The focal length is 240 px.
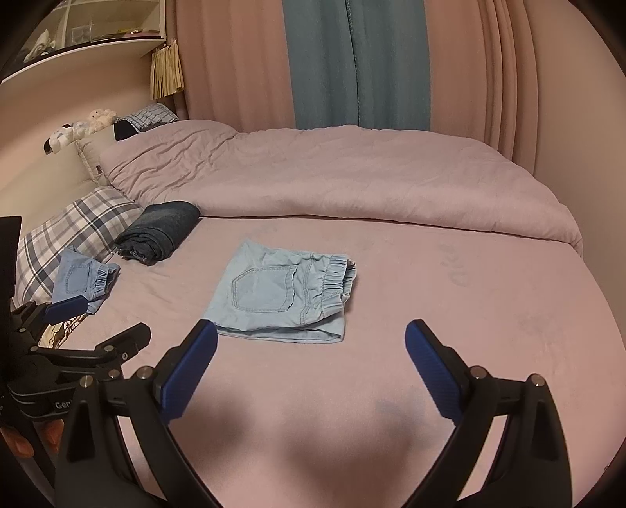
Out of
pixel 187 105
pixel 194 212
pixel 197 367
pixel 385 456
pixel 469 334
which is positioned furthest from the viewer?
pixel 187 105

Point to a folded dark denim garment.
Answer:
[160, 231]

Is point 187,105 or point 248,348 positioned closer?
point 248,348

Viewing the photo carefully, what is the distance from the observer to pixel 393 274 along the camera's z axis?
0.388 metres

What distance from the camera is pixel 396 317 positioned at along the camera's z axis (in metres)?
0.323

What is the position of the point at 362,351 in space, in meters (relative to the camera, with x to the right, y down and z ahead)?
(0.063, 0.121, 0.289)

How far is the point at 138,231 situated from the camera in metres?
0.469

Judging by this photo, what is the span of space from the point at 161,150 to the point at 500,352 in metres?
1.170

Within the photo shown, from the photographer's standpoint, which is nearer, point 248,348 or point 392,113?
point 248,348

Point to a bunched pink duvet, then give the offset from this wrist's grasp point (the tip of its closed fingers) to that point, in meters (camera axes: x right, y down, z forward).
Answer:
(352,184), offset (0.086, -0.201, 0.392)

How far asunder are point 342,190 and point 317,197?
0.194ft

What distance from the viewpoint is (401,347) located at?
284mm

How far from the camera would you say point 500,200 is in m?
0.442

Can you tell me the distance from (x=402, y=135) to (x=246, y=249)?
79.7 cm

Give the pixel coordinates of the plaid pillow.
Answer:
[74,227]

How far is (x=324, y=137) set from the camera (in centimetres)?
87.7

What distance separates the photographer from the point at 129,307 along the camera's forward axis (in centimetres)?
36.8

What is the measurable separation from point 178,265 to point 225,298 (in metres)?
0.186

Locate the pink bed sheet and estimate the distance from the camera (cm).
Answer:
(450, 305), 32.4 cm

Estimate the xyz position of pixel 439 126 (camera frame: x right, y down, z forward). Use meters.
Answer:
(0.657, -0.687, 1.001)

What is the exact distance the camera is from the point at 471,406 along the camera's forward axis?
51 mm
